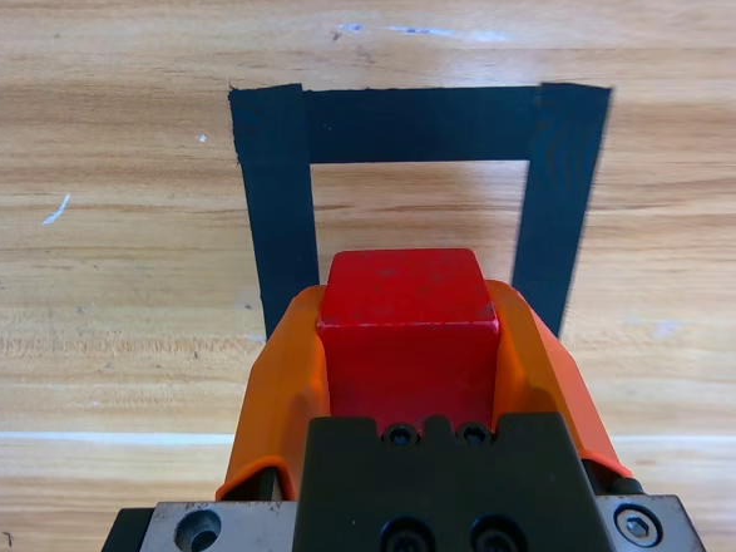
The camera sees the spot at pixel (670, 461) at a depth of 19.7 cm.
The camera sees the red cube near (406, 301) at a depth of 11.5 cm.
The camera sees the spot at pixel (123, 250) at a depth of 15.7 cm.
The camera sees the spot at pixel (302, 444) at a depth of 9.0 cm.
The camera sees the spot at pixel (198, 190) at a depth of 14.7 cm.
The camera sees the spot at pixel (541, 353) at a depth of 10.1 cm.
